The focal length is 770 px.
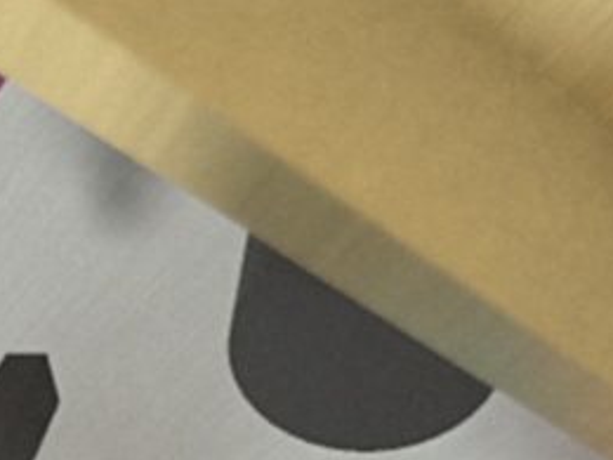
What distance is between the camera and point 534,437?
0.553ft

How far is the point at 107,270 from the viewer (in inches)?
5.86

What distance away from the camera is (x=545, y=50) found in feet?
0.394

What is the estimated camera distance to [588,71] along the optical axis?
0.122 meters

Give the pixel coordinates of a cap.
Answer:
[338,364]
